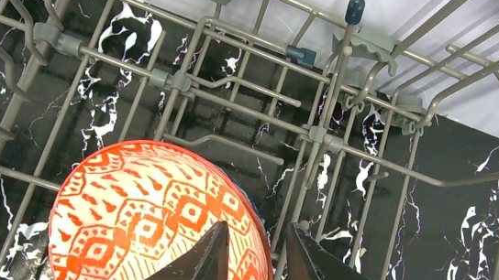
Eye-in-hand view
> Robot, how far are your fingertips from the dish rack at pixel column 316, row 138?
~12 centimetres
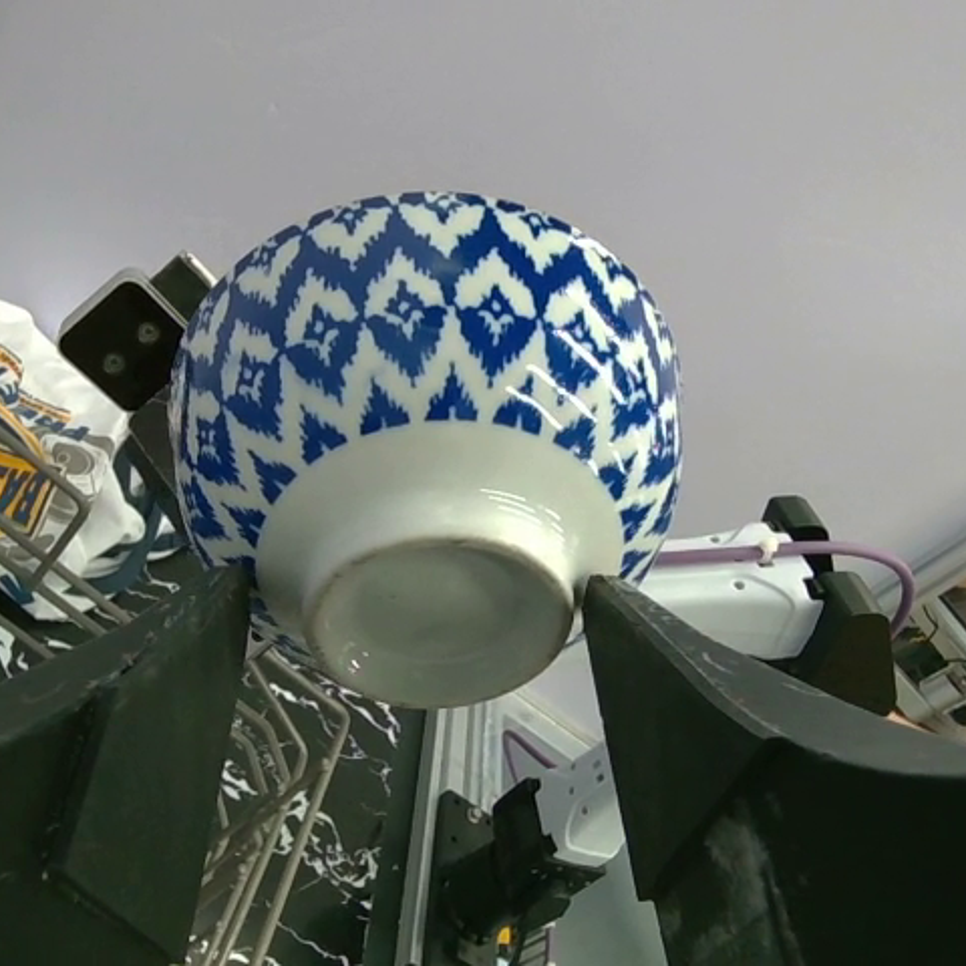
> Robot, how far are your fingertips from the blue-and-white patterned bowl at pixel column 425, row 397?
~4 centimetres
